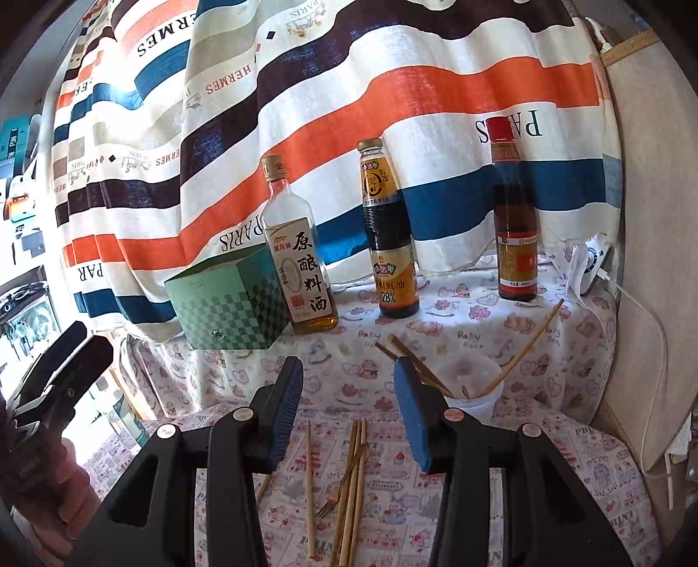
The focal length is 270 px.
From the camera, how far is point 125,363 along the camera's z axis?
51.2 cm

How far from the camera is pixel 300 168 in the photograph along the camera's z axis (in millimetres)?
347

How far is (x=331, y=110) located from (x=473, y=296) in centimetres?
34.0

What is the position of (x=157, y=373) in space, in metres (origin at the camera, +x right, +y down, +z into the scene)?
(-0.474, 0.195, 0.518)

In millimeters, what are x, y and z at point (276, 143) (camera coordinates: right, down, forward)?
(-105, -219, 334)

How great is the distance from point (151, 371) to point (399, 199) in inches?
25.89

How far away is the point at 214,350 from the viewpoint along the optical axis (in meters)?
0.43

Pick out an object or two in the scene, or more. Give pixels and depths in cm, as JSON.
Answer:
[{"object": "white cup", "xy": [482, 404], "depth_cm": 24.9}, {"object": "small fork", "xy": [334, 499], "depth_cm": 25.6}]

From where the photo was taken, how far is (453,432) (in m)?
0.07

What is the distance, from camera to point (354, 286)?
458 millimetres

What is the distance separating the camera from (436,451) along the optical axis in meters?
0.06

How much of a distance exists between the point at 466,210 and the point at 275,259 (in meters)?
0.25

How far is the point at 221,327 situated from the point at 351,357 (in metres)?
0.20

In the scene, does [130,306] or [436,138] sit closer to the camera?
[436,138]

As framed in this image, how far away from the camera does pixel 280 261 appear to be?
1.143 feet

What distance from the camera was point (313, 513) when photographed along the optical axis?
0.24 m

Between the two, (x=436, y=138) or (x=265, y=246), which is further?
(x=265, y=246)

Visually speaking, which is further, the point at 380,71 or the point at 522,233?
the point at 522,233
